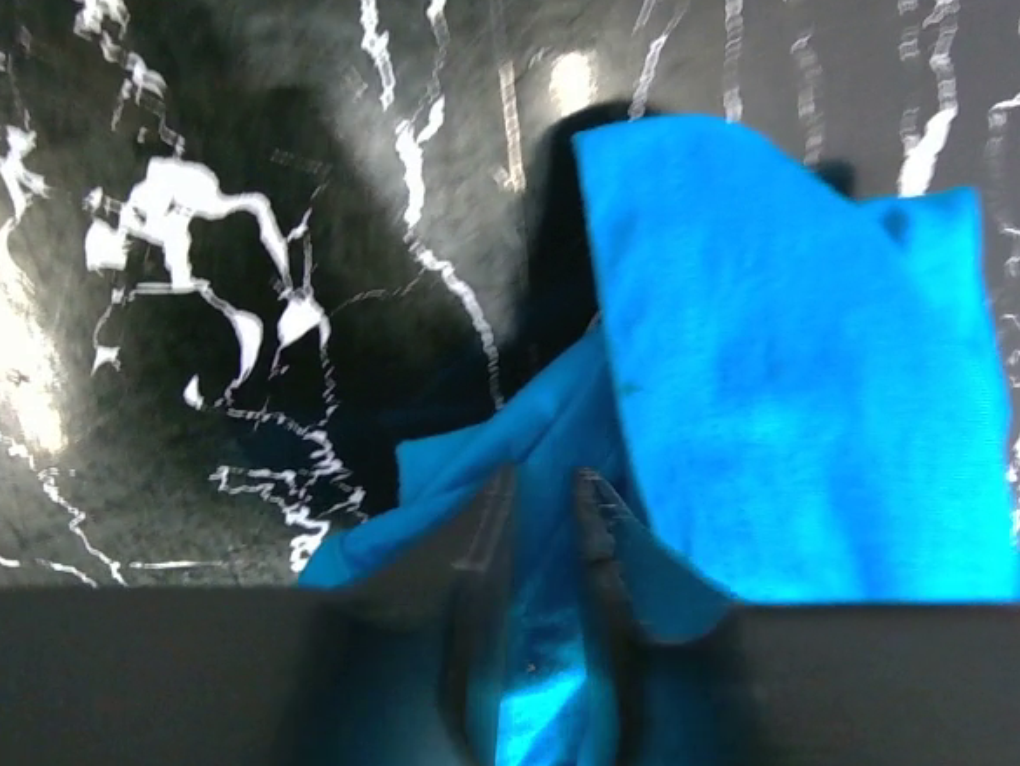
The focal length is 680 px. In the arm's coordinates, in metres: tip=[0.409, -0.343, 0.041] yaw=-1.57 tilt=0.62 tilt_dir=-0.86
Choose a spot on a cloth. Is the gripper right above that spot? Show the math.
Cloth: at (787, 386)
Where the gripper would land: (543, 476)
Gap right in the picture ~ 0.045 m
Gap up in the picture ~ 0.022 m
Picture right, in the arm's axes = (cos(yaw), sin(yaw)) = (cos(-1.57), sin(-1.57)) = (0.001, -1.000)
Picture up, in the arm's axes = (-sin(yaw), cos(yaw)) = (1.000, 0.001)
Move = gap right * picture right + gap up * picture up = 0.045 * (0.001, -1.000) + 0.022 * (1.000, 0.001) = (0.022, -0.045) m
Goal = tip + move = (0.409, -0.343) + (0.022, -0.045) = (0.431, -0.388) m
Length of the move = sqrt(0.022**2 + (-0.045)**2) = 0.050 m
Lined up (within 0.02 m)? 0.050 >= 0.02, so no
